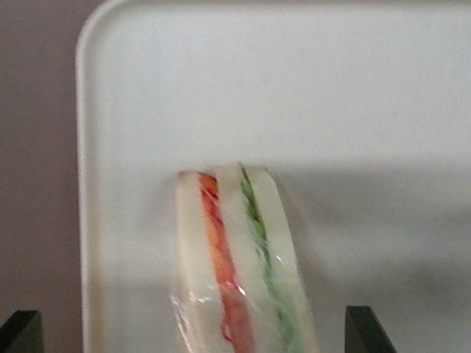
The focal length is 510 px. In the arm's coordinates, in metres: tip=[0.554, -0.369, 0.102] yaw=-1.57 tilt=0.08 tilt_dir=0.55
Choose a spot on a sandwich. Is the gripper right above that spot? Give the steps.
Sandwich: at (246, 313)
Spot straight below the gripper: (203, 246)
Offset right in the picture ≈ 0.018 m
Offset up in the picture ≈ -0.019 m
Picture right, in the arm's axes = (cos(yaw), sin(yaw)) = (cos(-1.57), sin(-1.57)) = (0.001, -1.000)
Picture up, in the arm's axes = (-sin(yaw), cos(yaw)) = (1.000, 0.001)
Move = offset right × picture right + offset up × picture up = 0.018 × (0.001, -1.000) + (-0.019) × (1.000, 0.001) = (-0.019, -0.018) m
Target = tip + move = (0.554, -0.369) + (-0.019, -0.018) = (0.535, -0.387) m
Length of the move = √((-0.019)² + (-0.018)²) = 0.026 m
Lined up (within 0.02 m)? 0.026 ≥ 0.02, so no
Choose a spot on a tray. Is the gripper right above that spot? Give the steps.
Tray: at (435, 99)
Spot straight below the gripper: (203, 246)
Offset right in the picture ≈ 0.111 m
Offset up in the picture ≈ 0.056 m
Picture right, in the arm's axes = (cos(yaw), sin(yaw)) = (cos(-1.57), sin(-1.57)) = (0.001, -1.000)
Picture up, in the arm's axes = (-sin(yaw), cos(yaw)) = (1.000, 0.001)
Move = offset right × picture right + offset up × picture up = 0.111 × (0.001, -1.000) + 0.056 × (1.000, 0.001) = (0.056, -0.111) m
Target = tip + move = (0.554, -0.369) + (0.056, -0.111) = (0.610, -0.480) m
Length of the move = √(0.056² + (-0.111)²) = 0.124 m
Lined up (within 0.02 m)? 0.124 ≥ 0.02, so no
